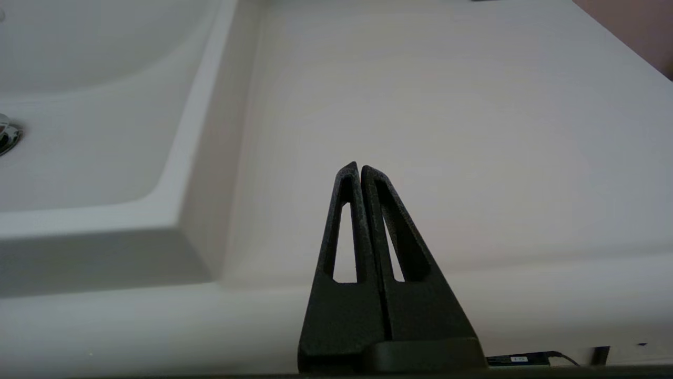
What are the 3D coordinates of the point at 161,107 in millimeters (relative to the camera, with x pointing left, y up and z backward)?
(186, 89, -354)

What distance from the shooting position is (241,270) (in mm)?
205

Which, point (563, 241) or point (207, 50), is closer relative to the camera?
point (563, 241)

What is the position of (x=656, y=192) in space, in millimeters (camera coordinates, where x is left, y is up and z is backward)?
(-217, -1, -228)

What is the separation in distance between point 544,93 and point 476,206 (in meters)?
0.15

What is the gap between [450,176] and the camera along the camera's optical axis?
247mm

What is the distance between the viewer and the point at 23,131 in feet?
1.20

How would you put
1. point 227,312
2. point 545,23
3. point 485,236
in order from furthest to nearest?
point 545,23 → point 485,236 → point 227,312

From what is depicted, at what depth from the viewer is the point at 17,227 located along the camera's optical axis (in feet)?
0.51

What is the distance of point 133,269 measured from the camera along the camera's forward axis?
17.6 centimetres

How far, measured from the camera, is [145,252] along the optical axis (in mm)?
166

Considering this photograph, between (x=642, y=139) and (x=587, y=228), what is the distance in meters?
0.11

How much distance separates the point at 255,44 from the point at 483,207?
28.4 cm

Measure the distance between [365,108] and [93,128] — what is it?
28.7 centimetres

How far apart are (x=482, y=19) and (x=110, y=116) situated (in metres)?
0.43

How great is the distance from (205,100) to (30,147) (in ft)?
0.90

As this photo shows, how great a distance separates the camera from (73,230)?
15.3 centimetres

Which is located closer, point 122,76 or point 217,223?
point 217,223

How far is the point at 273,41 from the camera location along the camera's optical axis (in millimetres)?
375

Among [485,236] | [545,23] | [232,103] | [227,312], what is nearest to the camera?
[227,312]

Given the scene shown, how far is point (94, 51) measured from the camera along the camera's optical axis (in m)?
0.39

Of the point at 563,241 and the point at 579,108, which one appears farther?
the point at 579,108

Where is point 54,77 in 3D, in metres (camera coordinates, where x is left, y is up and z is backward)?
(0.352, 0.141, -0.414)
